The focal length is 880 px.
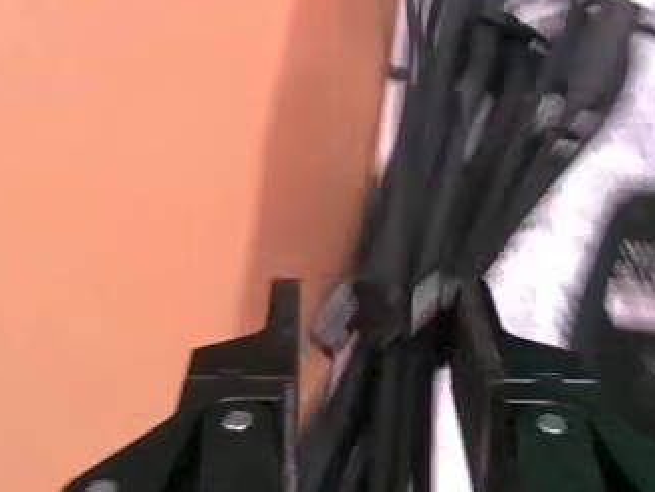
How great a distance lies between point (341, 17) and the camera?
0.297 meters

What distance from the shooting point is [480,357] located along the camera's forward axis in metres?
0.137

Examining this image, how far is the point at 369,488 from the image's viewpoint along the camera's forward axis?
0.522 ft

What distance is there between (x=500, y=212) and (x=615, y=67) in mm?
33

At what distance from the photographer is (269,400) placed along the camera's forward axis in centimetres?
12.4

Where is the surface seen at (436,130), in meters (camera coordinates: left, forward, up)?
(-0.020, 0.160, 0.021)

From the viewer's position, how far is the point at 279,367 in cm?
13.4

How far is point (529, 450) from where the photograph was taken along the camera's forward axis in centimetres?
11.2

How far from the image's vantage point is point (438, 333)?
16.0 cm

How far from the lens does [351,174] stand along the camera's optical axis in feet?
1.009

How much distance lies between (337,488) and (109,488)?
2.46 inches

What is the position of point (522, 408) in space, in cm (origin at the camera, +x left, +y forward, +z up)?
(-2.8, 12.4, -2.3)

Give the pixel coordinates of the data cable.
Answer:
(478, 144)
